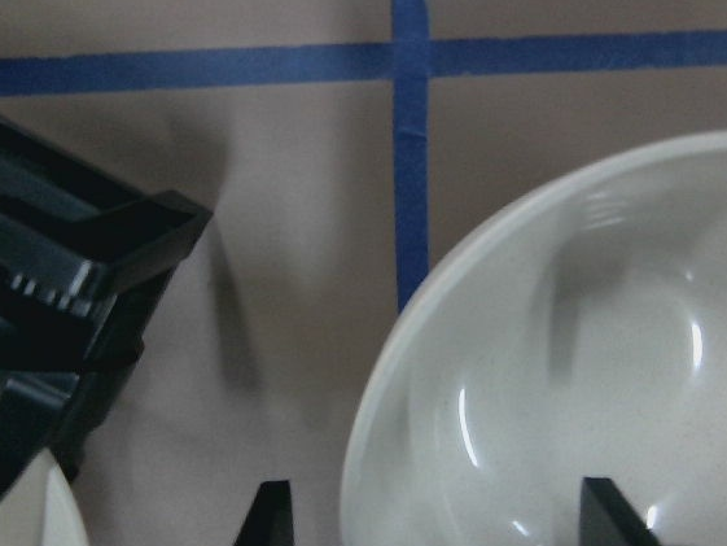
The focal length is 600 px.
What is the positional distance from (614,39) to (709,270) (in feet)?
0.25

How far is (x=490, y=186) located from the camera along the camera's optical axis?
0.18 metres

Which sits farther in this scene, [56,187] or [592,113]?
[592,113]

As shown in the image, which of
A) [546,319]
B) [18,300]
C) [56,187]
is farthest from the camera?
[546,319]

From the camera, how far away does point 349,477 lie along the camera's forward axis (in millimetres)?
122

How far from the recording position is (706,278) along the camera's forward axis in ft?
0.60

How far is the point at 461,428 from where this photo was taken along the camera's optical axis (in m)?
0.18

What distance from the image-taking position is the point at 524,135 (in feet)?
0.58

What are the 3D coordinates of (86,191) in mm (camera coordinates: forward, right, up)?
(138, -62, 18)

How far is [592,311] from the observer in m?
0.19

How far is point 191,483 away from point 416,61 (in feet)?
0.48

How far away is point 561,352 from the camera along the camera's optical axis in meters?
0.19

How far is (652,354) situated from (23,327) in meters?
0.18

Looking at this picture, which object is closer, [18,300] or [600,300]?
[18,300]

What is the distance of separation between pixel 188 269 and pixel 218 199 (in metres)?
0.02

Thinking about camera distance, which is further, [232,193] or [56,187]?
[232,193]

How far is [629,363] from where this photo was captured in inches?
7.48

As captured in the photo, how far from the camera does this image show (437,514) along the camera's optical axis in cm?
17.1

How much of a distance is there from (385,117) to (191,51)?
0.184ft

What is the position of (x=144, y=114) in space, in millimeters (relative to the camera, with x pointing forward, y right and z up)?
(171, -61, 44)

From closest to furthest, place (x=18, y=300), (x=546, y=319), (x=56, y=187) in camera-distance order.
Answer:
1. (x=56, y=187)
2. (x=18, y=300)
3. (x=546, y=319)

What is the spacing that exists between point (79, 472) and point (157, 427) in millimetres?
27

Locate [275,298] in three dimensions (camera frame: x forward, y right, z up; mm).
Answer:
(184, -27, -8)
